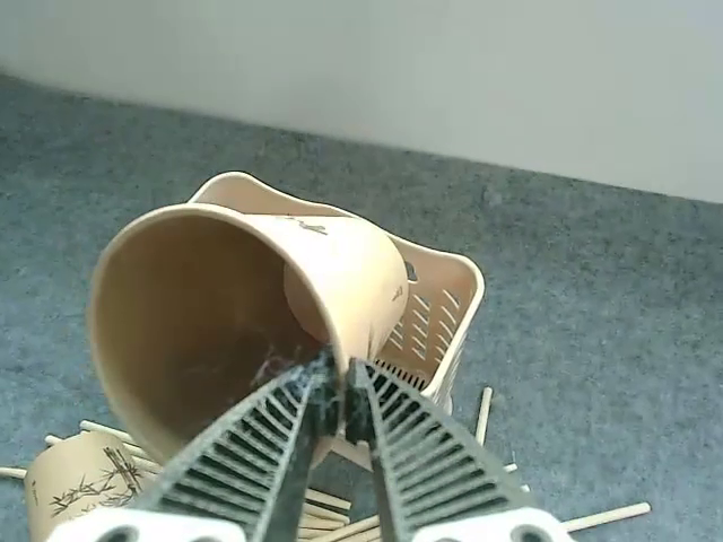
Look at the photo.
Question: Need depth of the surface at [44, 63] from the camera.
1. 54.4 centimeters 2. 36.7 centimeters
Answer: 1

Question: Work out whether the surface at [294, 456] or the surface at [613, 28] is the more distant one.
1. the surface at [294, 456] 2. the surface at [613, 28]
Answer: 2

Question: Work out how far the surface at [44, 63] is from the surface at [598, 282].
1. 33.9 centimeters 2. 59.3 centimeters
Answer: 2

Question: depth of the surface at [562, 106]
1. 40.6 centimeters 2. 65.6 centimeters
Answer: 1

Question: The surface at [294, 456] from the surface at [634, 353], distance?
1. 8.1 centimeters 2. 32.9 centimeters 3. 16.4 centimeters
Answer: 2

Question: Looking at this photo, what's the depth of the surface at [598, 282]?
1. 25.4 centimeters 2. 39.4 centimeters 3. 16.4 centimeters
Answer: 2

